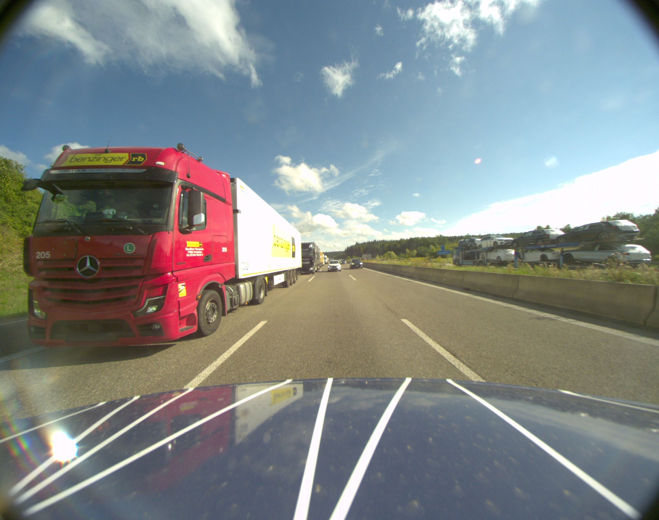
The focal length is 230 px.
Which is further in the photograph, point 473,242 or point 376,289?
point 473,242

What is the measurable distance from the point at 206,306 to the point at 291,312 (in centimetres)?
322

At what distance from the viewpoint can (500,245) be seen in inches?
997

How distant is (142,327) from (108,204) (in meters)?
3.37

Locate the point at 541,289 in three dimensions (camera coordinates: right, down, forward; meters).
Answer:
(6.77, 0.86, 7.44)

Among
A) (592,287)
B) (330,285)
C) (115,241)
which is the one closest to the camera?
(115,241)

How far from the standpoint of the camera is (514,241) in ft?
76.4

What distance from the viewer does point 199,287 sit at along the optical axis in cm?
465

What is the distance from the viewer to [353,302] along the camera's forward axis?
30.2ft

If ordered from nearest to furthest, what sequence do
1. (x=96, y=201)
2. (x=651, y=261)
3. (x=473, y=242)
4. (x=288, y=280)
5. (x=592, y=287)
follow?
(x=651, y=261), (x=96, y=201), (x=592, y=287), (x=288, y=280), (x=473, y=242)

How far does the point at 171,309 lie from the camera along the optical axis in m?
3.88

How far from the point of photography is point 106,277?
3.61 m

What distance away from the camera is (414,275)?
735 inches

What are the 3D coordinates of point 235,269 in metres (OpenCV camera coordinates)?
(-2.67, 0.20, 6.47)

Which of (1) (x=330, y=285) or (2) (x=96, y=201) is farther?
(1) (x=330, y=285)

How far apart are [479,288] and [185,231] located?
1134 centimetres

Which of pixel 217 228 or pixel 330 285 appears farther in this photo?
pixel 330 285

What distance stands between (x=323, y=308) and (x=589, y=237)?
20.7 metres

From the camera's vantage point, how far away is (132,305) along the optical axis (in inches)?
144

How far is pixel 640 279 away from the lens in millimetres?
2433

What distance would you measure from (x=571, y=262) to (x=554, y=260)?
1514mm

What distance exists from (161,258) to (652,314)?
6174 millimetres

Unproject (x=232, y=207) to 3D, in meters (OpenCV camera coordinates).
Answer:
(-2.75, -1.53, 6.46)
